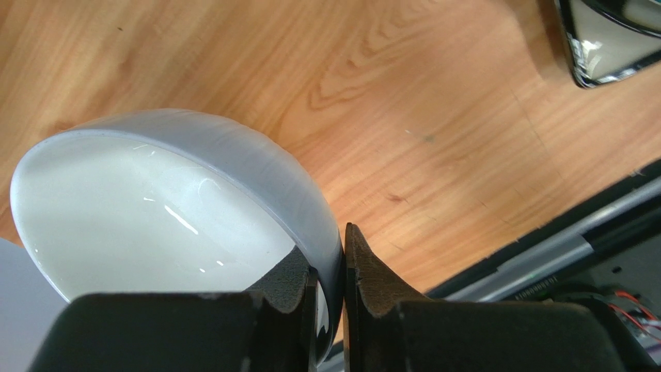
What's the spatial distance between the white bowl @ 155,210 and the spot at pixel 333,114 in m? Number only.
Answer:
0.10
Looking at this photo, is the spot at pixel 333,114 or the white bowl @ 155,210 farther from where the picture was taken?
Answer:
spot at pixel 333,114
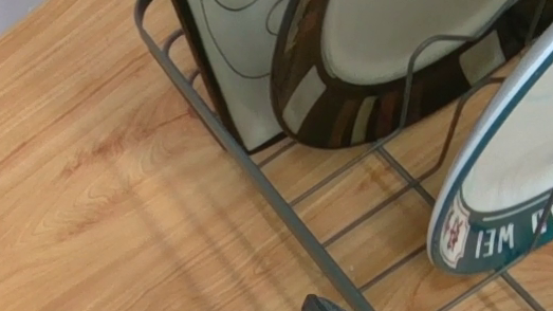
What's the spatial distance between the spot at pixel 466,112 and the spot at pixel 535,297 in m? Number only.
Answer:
0.11
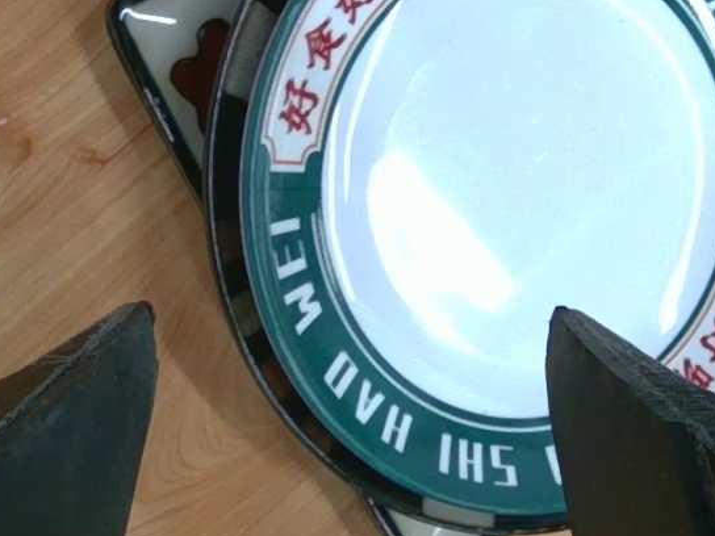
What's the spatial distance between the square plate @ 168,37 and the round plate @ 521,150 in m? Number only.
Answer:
0.11
